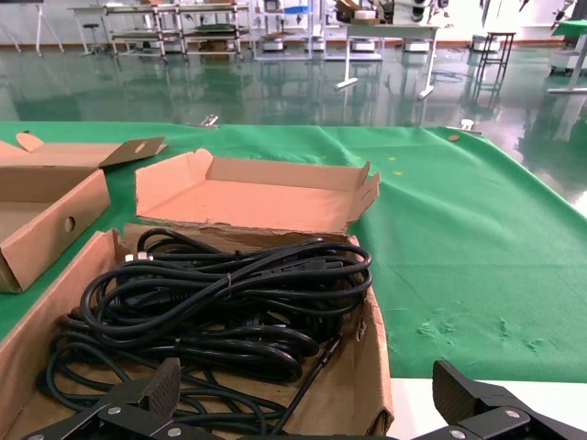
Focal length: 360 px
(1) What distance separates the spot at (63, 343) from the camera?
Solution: 26.5 centimetres
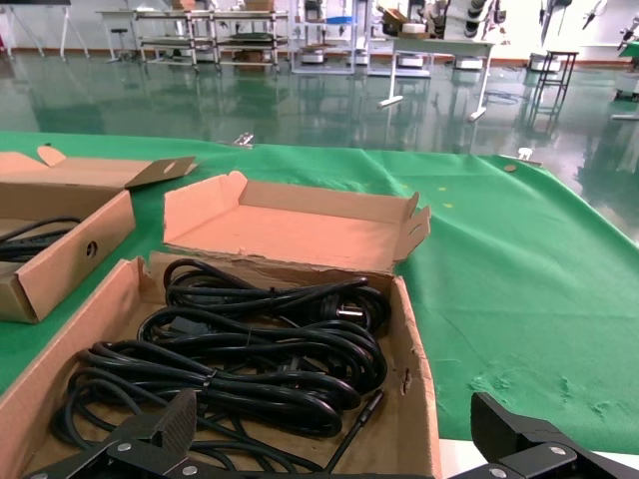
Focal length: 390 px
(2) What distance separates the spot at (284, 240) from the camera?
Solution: 43.1 centimetres
